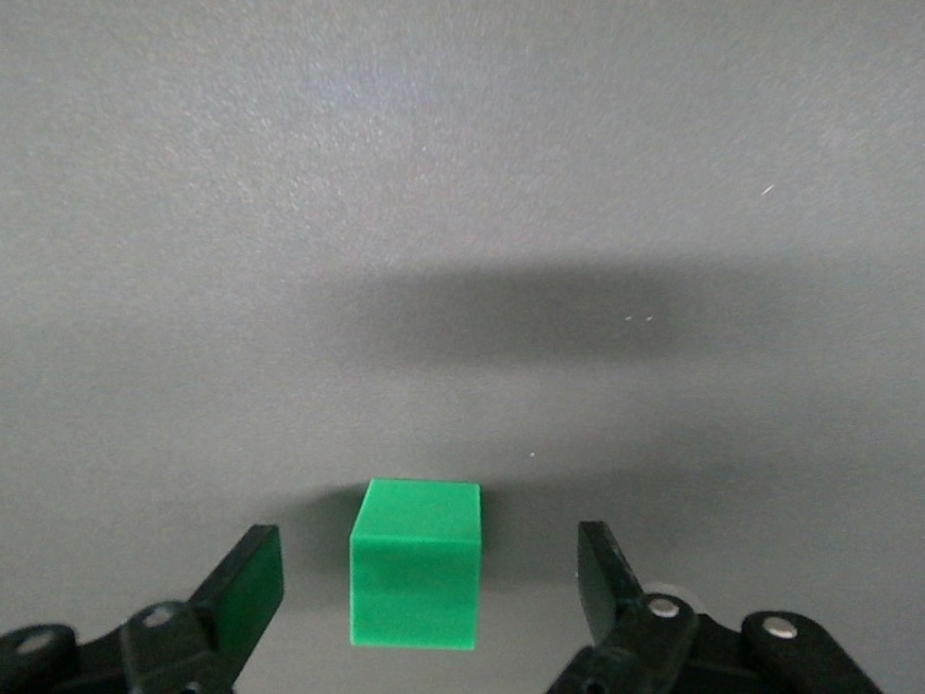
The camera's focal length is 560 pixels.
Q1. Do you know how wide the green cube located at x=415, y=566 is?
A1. Best guess: 3.6 cm.

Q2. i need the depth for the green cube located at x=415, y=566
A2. 15.3 cm.

